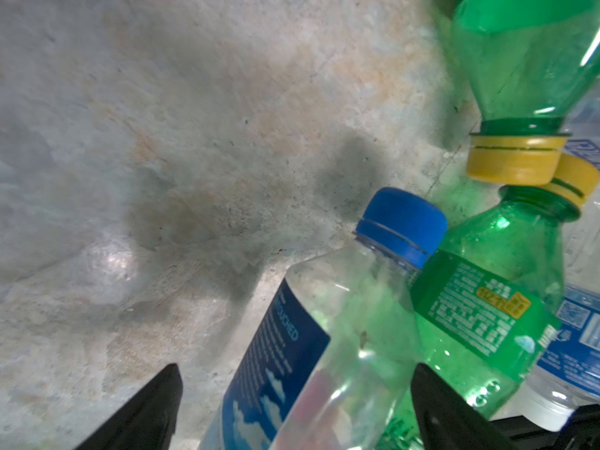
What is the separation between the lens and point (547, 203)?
4.77 inches

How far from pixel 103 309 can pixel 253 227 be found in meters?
0.070

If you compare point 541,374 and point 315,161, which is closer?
point 315,161

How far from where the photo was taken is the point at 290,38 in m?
0.099

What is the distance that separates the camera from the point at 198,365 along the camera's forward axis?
0.123 meters

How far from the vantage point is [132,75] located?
0.279 ft

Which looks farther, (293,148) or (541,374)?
(541,374)

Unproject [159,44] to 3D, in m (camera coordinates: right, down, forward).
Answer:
(-0.048, -0.057, 0.085)

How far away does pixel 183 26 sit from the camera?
0.283 feet

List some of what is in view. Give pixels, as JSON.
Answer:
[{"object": "blue-capped bottle", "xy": [325, 331]}]

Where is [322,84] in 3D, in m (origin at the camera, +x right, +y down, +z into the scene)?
(0.009, -0.055, 0.107)

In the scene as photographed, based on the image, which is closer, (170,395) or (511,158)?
(170,395)

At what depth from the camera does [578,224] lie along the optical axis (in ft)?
0.653

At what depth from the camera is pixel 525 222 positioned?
0.122m

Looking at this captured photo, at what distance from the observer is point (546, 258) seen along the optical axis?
115mm

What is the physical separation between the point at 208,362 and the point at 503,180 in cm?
15.4

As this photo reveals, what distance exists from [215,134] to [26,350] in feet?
0.365

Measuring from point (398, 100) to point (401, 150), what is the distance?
2.2cm
